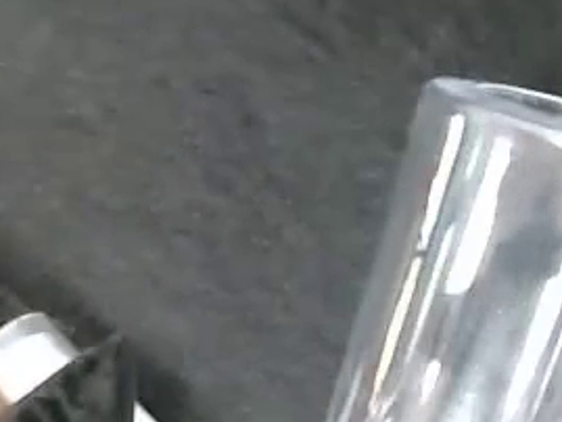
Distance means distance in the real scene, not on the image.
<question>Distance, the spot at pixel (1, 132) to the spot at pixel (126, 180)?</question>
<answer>Roughly 3.4 cm in a straight line.</answer>
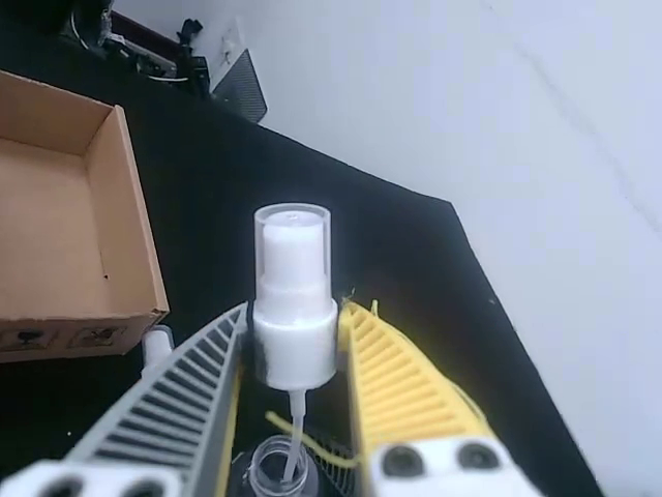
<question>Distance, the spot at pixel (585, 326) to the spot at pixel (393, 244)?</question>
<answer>Roughly 29.4 cm in a straight line.</answer>
